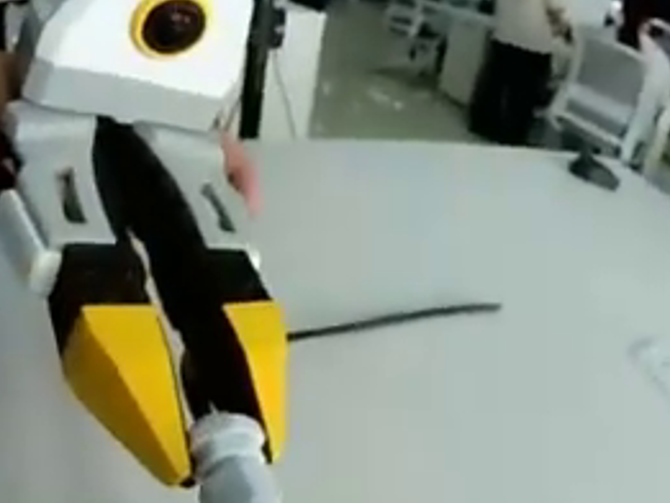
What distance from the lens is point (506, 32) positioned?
3075 millimetres

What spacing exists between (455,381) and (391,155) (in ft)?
1.357

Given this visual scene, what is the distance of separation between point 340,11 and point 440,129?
232.5 cm

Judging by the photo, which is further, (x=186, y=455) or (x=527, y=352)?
(x=527, y=352)

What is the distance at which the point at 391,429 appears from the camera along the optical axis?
0.318 m

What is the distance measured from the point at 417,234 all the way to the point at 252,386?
41.0 centimetres

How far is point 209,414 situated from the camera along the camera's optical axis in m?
0.145

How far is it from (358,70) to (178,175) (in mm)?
4357

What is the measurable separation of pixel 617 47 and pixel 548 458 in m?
2.638

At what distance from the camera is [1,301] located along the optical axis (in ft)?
1.092

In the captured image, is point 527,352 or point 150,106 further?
point 527,352

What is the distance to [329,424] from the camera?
311 mm

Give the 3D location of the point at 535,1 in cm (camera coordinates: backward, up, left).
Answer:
(-287.7, 148.9, -126.2)

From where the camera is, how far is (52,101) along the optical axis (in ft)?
0.551

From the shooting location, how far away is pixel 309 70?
196.1cm

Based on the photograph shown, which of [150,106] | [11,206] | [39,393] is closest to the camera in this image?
[11,206]

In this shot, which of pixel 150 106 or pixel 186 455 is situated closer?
pixel 186 455

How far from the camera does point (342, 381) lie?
34.6cm

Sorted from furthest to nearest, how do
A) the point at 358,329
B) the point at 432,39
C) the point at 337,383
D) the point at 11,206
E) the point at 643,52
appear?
the point at 432,39 > the point at 643,52 > the point at 358,329 > the point at 337,383 > the point at 11,206

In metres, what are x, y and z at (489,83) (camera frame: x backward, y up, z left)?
(-3.320, 1.080, -1.027)

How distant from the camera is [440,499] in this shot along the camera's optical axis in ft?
0.920

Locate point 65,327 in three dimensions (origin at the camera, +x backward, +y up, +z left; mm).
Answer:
(-130, -20, 71)

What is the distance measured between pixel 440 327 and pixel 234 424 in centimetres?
30.5
